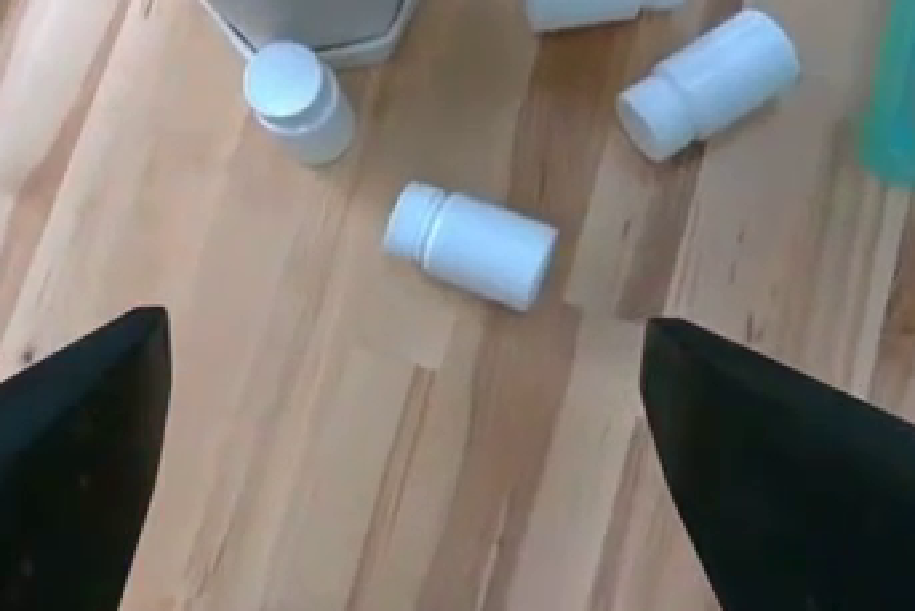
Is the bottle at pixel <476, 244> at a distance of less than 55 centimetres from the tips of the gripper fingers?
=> yes
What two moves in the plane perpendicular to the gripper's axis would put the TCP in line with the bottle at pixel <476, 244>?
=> right 4.7 centimetres, then down 8.7 centimetres
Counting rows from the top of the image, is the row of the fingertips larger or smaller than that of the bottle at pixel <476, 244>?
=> larger
